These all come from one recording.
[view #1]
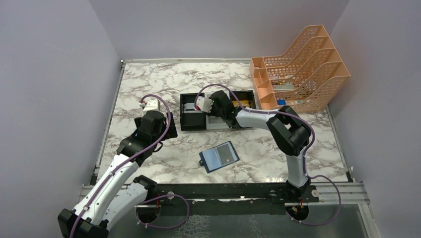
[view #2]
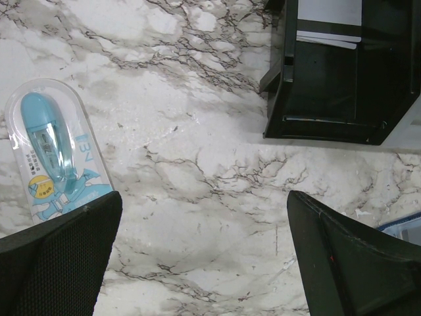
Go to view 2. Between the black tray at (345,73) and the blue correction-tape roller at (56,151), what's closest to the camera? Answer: blue correction-tape roller
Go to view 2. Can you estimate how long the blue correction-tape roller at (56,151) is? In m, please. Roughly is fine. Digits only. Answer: 0.10
